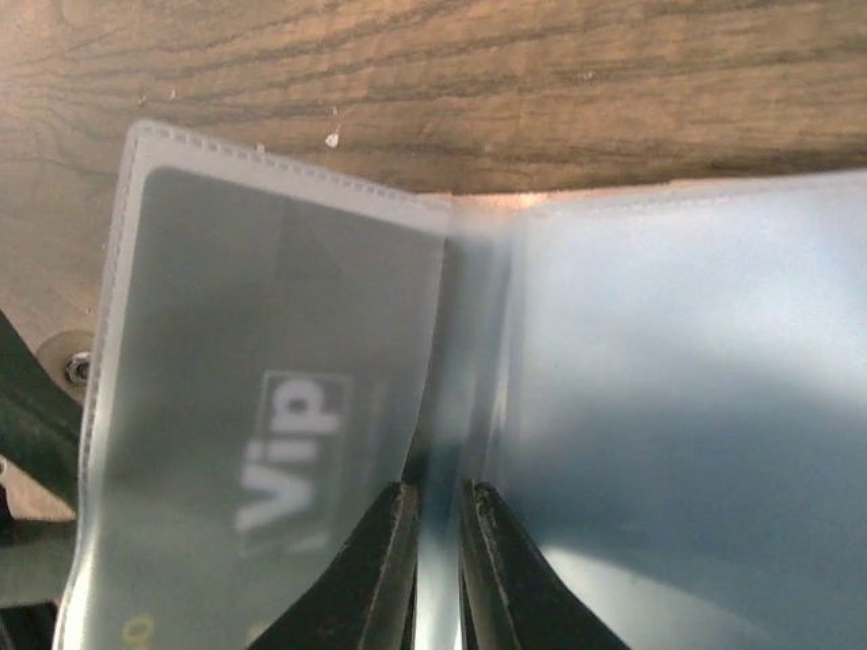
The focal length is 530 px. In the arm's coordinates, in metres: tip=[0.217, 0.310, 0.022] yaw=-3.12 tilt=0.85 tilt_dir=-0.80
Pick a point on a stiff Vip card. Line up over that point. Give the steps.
Stiff Vip card: at (285, 408)
Spot straight below the gripper: (441, 515)
Error right in the picture: about -0.013 m
Error up in the picture: about 0.019 m
Picture right, in the arm's axes = (cos(yaw), sin(yaw)) = (cos(-3.12), sin(-3.12)) = (-1.000, -0.022)
Picture up, in the arm's axes = (-sin(yaw), cos(yaw)) = (0.022, -1.000)
Move = error right * picture right + error up * picture up = -0.013 * (-1.000, -0.022) + 0.019 * (0.022, -1.000) = (0.013, -0.019) m
New position = tip + move = (0.217, 0.310) + (0.013, -0.019) = (0.230, 0.291) m
Distance to move = sqrt(0.013^2 + (-0.019)^2) = 0.023 m
Lined up to begin with (within 0.02 m)? 0.023 >= 0.02, so no
